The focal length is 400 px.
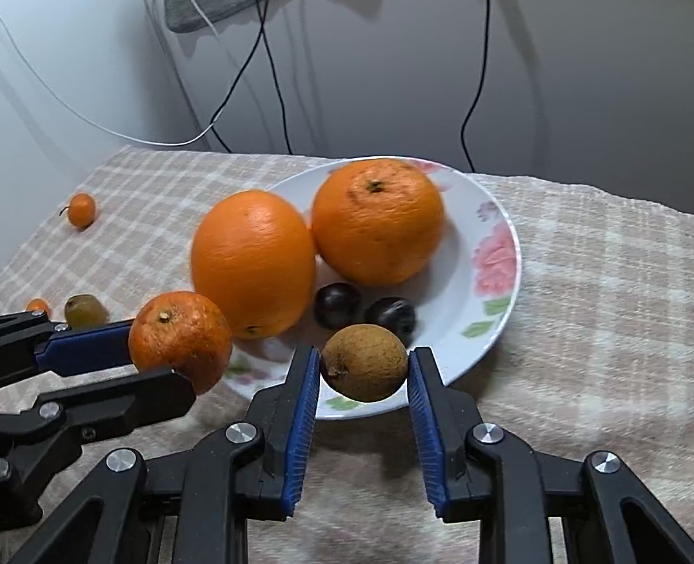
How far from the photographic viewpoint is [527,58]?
1.040ft

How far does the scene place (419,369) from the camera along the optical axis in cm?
10.9

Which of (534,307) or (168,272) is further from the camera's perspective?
(168,272)

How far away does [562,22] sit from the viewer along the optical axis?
26.8cm

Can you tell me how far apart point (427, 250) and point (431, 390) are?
0.353 ft

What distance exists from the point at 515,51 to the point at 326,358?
14.21 inches

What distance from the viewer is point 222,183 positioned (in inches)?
13.70

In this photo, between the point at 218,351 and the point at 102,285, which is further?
the point at 102,285

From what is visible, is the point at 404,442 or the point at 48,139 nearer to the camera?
the point at 404,442

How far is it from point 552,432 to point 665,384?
2.70 inches

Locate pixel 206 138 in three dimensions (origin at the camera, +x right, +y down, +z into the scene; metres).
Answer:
(-0.250, -0.249, 0.637)

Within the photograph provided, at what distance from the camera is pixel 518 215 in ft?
0.800

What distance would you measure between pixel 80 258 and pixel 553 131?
50.7 centimetres

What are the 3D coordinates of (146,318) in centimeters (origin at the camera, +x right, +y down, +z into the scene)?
(-7.1, 1.4, 12.7)

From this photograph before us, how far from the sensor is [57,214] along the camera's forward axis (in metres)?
0.414

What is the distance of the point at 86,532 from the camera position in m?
0.052

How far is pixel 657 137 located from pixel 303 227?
376 millimetres

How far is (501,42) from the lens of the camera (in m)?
0.317

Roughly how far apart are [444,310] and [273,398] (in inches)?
4.74

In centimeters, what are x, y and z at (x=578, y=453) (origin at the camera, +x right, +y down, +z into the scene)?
(10.0, 7.7, 14.1)

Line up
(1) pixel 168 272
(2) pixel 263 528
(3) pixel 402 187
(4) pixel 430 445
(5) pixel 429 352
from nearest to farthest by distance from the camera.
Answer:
(4) pixel 430 445 < (5) pixel 429 352 < (2) pixel 263 528 < (3) pixel 402 187 < (1) pixel 168 272

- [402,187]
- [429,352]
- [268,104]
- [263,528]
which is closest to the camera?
[429,352]

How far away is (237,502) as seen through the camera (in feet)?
0.212
